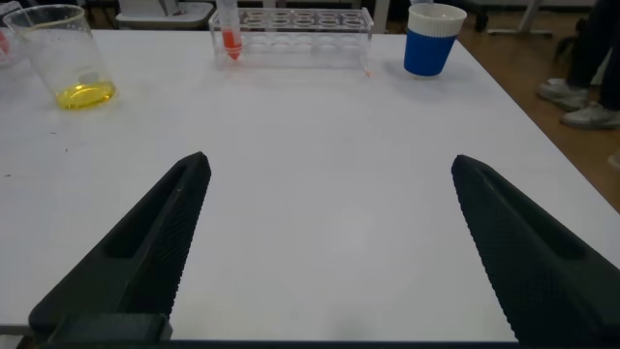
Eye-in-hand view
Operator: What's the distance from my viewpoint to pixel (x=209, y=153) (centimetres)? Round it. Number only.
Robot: 35
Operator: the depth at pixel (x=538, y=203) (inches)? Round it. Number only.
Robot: 12
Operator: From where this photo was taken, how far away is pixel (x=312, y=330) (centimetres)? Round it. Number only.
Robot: 22
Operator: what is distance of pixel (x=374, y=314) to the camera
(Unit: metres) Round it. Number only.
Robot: 0.23
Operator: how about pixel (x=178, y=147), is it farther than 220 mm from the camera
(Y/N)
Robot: Y.
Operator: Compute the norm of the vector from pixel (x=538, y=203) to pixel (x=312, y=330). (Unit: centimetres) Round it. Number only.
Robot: 25
